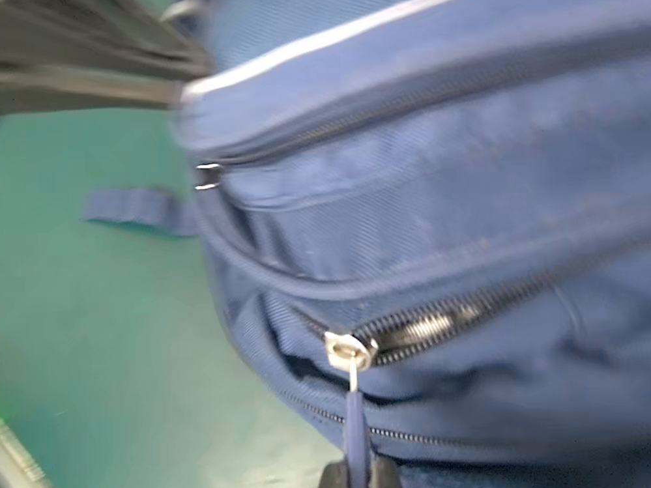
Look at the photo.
Prompt: How much distance separates the camera from the surface at (92, 196) (cm)?
Response: ~35.4cm.

Prompt: How far back from the lens is the surface at (476, 2) (cm)?
Response: ~10.4cm.

Prompt: What's the camera's distance to the surface at (116, 453) (cm)?
Response: ~27.2cm.

